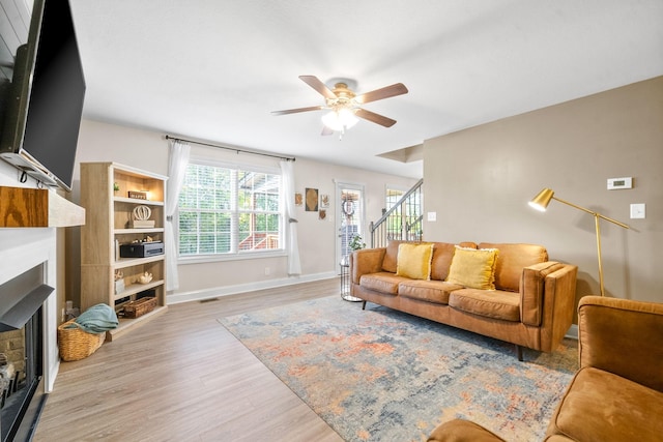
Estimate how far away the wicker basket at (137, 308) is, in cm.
311.5
